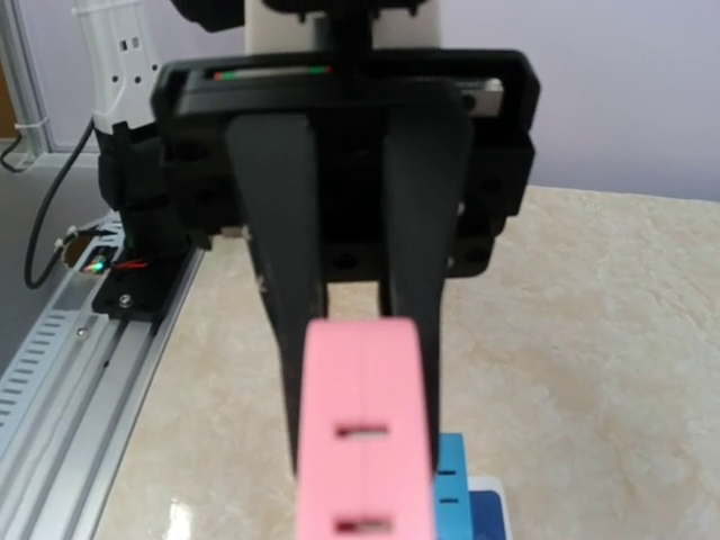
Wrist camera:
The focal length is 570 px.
Pixel column 483, row 408 nearer to the lens than pixel column 281, row 140? Yes or no?
No.
How far off is pixel column 461, row 493 from whoever took this picture? Round it.
~8 inches.
What's the distance to pixel column 271, row 182 from the camera position? Round it.
~5 inches.
closest to cam between pixel column 360, row 116 and pixel column 690, row 176?
Pixel column 360, row 116.
Determine the distance from pixel column 483, row 408 to pixel column 271, row 182. Round it.
~14 inches.
how far away is pixel column 239, row 363 from the camera in this shot
Round it.
~18 inches.
